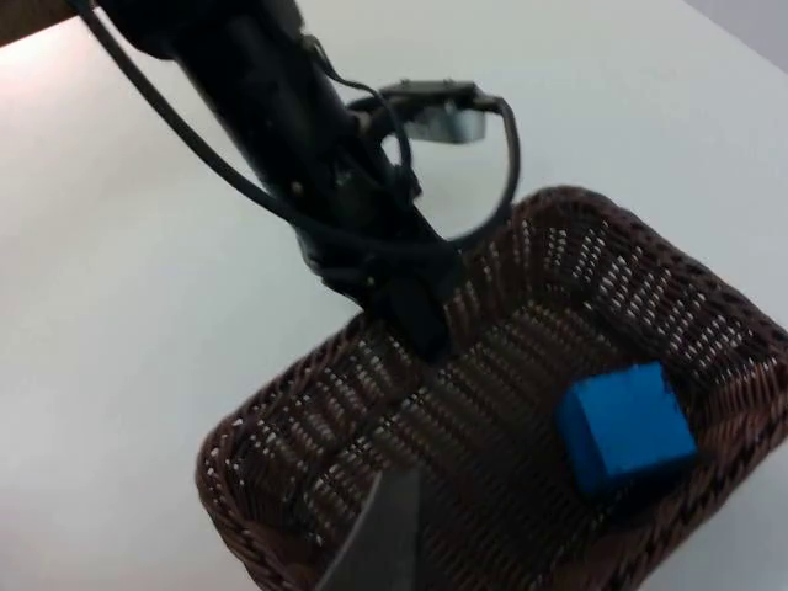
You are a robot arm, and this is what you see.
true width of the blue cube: 0.070 metres
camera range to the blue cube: 0.403 metres
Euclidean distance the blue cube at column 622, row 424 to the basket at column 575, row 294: 0.123 metres
